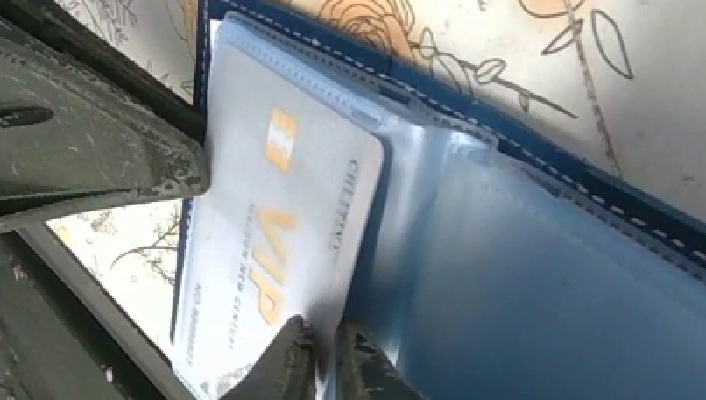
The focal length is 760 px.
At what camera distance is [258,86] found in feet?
0.49

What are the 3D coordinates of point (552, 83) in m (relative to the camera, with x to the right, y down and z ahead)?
(0.030, -0.017, 0.115)

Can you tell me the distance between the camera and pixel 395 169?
12.7 cm

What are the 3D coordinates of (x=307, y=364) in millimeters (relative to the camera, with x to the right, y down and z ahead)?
(-7, 26, 117)

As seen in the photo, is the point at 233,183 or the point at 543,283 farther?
the point at 233,183

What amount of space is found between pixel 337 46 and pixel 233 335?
0.07 meters

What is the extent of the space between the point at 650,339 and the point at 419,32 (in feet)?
0.21

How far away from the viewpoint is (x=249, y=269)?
0.526 feet

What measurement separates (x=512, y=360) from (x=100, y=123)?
94mm

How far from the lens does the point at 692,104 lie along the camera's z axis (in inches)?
3.97

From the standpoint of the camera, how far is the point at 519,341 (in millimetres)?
116

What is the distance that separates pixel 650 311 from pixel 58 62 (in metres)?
0.12

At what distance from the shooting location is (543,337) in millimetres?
112

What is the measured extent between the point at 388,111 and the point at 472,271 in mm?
29

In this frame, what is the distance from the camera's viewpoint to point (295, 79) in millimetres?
141

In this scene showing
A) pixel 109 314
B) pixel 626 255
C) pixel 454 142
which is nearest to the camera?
pixel 626 255

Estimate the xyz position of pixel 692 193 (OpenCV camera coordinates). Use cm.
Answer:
(4.6, -0.1, 10.3)

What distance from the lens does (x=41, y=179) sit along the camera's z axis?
0.16 meters

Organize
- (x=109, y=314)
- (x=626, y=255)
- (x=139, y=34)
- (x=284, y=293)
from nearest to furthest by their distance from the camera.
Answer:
(x=626, y=255) → (x=284, y=293) → (x=139, y=34) → (x=109, y=314)

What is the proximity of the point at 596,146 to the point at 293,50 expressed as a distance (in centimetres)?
6.2

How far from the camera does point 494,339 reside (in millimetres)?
119

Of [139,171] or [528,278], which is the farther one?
[139,171]
